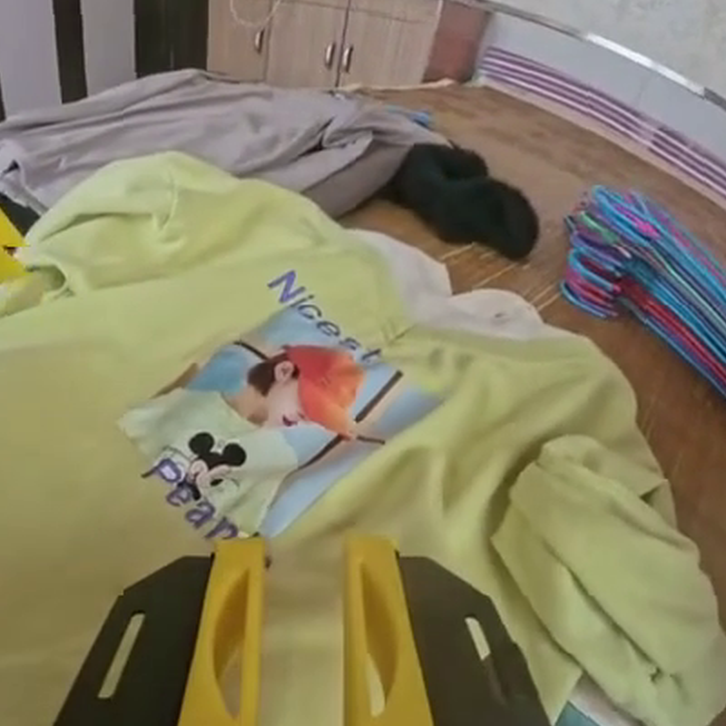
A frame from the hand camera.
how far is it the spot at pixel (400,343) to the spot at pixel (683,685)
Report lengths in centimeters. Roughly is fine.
35 centimeters

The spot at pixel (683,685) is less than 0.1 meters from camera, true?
No

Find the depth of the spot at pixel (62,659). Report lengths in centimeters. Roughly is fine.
18 centimeters

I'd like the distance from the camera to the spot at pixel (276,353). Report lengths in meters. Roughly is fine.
0.40 meters

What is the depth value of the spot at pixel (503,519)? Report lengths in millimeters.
337 millimeters

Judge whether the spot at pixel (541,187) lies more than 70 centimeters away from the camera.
Yes

